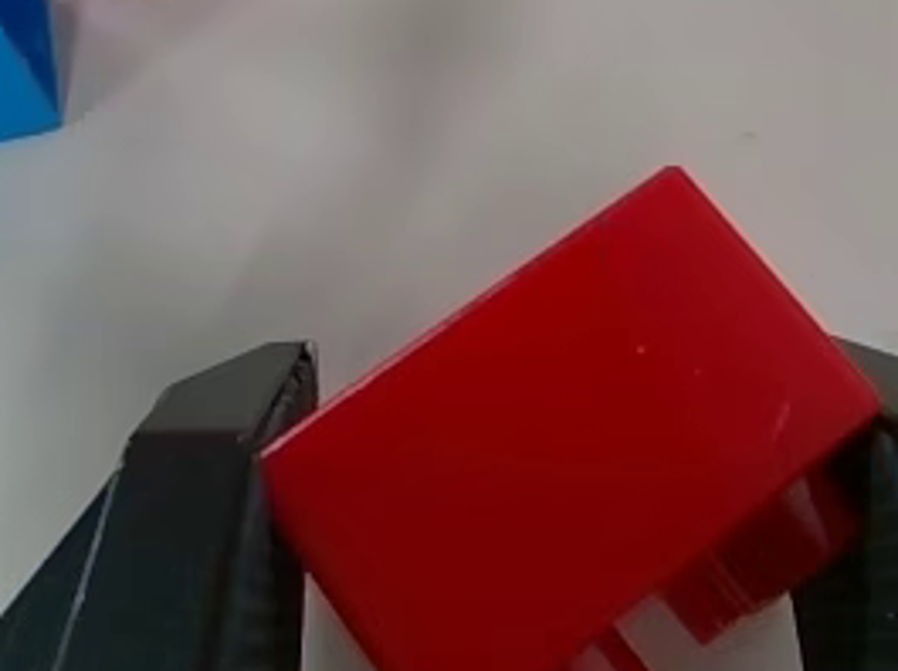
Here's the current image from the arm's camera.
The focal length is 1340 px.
I need the width of the red block. No need to be exact. Write numbers in words.
Thirty-two millimetres
Where along the depth axis is the red block, counting from the camera? No need to be exact. Write numbers in words.
Seventy-six millimetres
